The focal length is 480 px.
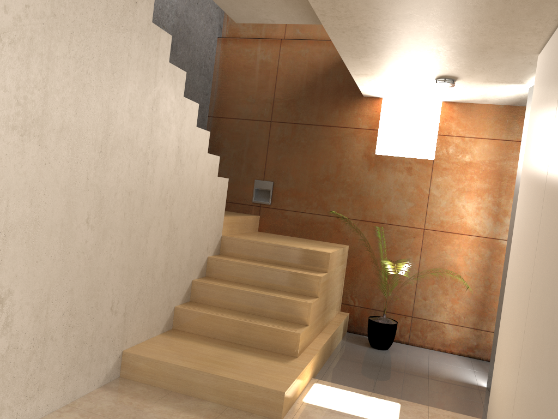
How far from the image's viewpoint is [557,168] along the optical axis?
2299mm

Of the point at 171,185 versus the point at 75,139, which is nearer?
the point at 75,139

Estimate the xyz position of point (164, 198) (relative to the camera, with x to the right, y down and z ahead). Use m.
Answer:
(-0.83, -0.08, 3.51)

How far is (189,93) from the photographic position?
5229 mm

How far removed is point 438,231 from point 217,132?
8.89 ft

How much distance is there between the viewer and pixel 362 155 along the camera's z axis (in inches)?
203

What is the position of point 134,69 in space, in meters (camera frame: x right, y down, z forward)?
(-0.89, -0.86, 2.98)

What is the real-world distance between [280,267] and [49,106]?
2425 millimetres

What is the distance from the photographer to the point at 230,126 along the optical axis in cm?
562

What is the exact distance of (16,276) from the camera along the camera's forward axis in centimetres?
231

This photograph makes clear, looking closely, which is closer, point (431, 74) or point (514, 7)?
point (514, 7)

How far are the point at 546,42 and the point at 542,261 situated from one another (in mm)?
1501

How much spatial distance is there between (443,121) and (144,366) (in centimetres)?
364

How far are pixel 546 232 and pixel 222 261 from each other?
8.78 feet

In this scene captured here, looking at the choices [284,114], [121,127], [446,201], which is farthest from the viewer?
[284,114]

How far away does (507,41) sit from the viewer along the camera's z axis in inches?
121

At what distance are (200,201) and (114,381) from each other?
1544 mm

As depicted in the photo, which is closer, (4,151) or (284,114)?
(4,151)

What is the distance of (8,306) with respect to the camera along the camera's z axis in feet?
7.53

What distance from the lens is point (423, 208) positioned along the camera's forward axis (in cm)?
497

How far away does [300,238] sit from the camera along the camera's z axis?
5364 mm

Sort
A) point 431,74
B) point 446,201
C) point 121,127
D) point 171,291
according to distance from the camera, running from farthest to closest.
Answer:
point 446,201, point 431,74, point 171,291, point 121,127

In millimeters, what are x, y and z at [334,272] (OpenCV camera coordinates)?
(530, 597, 4583)
